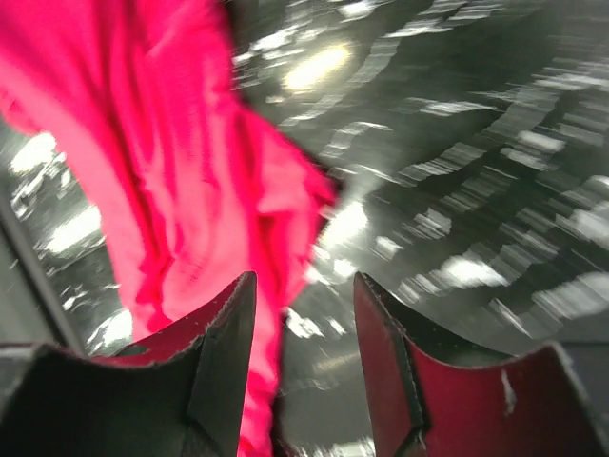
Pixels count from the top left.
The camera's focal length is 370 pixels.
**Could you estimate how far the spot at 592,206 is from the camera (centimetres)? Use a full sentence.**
The distance between the lens and the spot at 592,206 is 20.1 cm.

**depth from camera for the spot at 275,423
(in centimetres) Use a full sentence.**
Along the camera's viewing axis, the spot at 275,423 is 30.6 cm out.

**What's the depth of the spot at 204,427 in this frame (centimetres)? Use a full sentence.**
The camera's distance to the spot at 204,427 comes out to 7.7 cm.

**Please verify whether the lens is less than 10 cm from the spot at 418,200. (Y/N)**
N.

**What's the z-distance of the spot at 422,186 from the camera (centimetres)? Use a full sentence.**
The camera's distance to the spot at 422,186 comes out to 22.9 cm.

